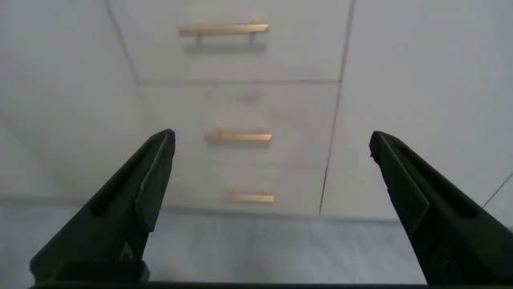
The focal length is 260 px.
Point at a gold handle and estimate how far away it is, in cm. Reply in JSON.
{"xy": [266, 197], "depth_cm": 74.7}
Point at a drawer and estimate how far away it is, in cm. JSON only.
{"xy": [294, 52], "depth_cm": 46.0}
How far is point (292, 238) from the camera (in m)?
0.770
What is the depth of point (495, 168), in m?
0.600
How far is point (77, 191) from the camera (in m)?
0.871
